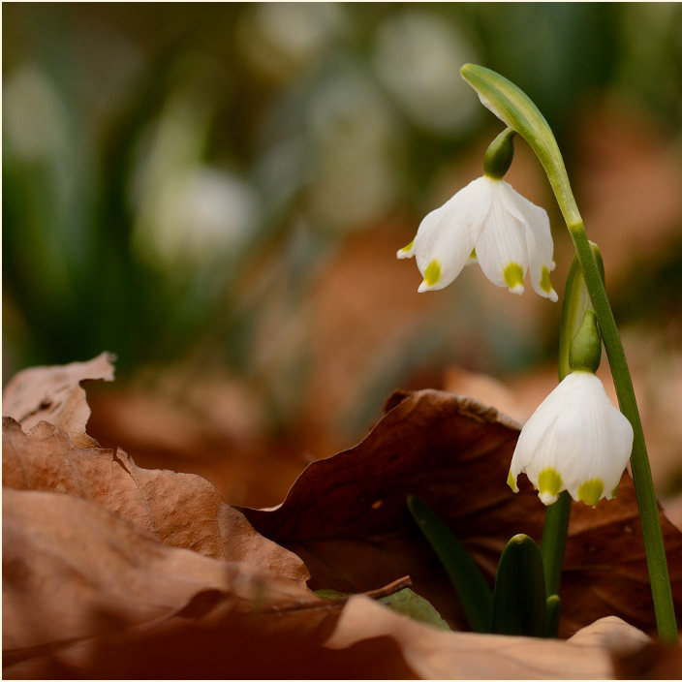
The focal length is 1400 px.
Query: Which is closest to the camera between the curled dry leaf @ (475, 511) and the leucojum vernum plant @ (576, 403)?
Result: The leucojum vernum plant.
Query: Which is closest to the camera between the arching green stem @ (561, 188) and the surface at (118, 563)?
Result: The surface at (118, 563).
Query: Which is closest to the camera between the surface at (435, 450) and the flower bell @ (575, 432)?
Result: The flower bell @ (575, 432).
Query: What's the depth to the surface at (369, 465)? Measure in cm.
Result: 24.9 cm.
